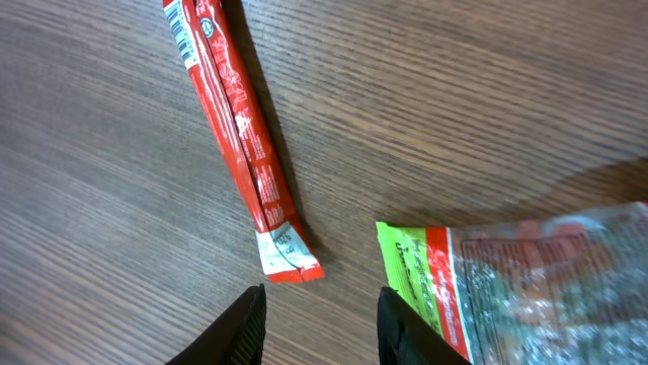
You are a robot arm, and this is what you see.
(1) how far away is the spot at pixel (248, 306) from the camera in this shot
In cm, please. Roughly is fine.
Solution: About 8 centimeters
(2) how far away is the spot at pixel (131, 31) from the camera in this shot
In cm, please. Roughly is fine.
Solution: About 17 centimeters
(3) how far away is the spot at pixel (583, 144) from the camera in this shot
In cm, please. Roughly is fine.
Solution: About 13 centimeters
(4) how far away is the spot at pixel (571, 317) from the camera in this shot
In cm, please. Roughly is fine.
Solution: About 11 centimeters
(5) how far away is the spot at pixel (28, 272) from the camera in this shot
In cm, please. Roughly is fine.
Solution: About 23 centimeters
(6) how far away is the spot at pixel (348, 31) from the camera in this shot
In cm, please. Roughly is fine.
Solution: About 14 centimeters
